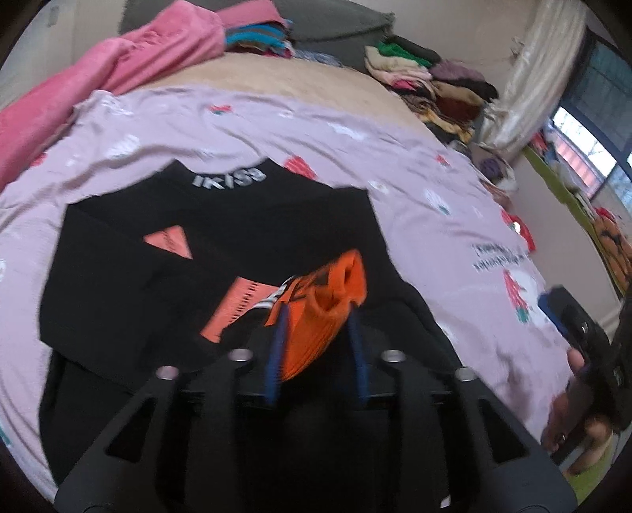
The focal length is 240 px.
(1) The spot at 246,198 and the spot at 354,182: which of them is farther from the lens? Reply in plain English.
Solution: the spot at 354,182
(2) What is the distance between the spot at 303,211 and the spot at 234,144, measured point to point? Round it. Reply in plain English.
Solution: ~19 centimetres
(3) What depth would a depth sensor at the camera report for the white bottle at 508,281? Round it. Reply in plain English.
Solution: This image doesn't seem to have a white bottle in it.
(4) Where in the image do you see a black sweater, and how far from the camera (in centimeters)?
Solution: 221,236, 23 centimetres
